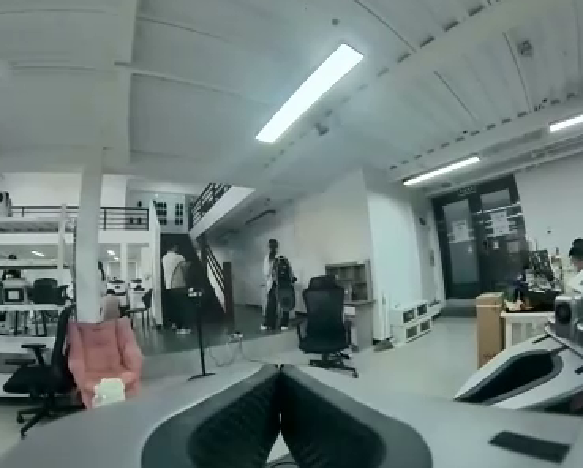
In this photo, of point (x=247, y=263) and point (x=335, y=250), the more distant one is point (x=247, y=263).
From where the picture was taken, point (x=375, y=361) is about 2.77 meters away.
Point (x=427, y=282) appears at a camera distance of 4.43 meters.
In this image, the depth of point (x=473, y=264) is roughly 4.42 meters.
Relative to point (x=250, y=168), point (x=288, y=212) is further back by 1.50 meters.
